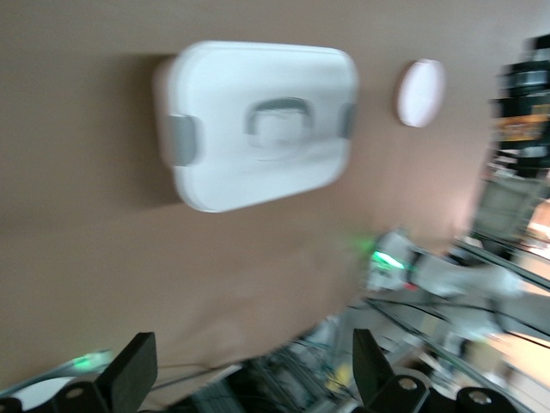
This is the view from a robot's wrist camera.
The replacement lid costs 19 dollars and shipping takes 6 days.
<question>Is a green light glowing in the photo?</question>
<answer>Yes, a green light is glowing.</answer>
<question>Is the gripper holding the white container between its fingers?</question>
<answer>No, the gripper isn't holding the white container.</answer>
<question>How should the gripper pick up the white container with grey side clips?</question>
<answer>Grip opposite sides gently, keeping it level.</answer>
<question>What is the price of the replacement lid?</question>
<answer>19 dollars</answer>
<question>Say whether the box @ (258, 120) is less than 51 centimetres from the pincer tips.</question>
<answer>Yes</answer>
